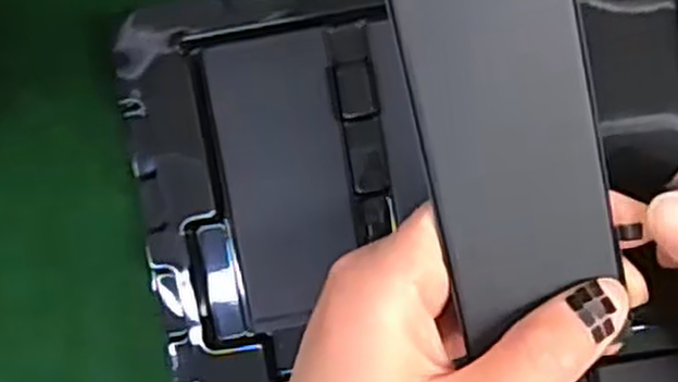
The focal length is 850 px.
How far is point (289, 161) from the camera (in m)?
0.292
